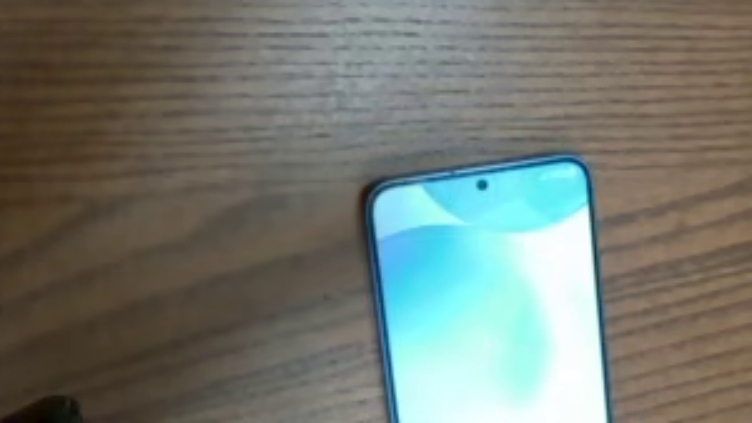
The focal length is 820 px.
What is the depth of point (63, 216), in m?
0.23
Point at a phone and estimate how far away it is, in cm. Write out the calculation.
Pixel: (480, 231)
Opposite edges: (390, 392), (605, 374)
Size in the image = √((605 − 390)² + (392 − 374)²) = 216 px
Actual size ≈ 7.4 cm
Depth = focal length × actual size ÷ size in the image = 820 × 7.4 ÷ 216 = 28.1 cm
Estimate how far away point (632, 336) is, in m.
0.29
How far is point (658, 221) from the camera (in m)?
0.29
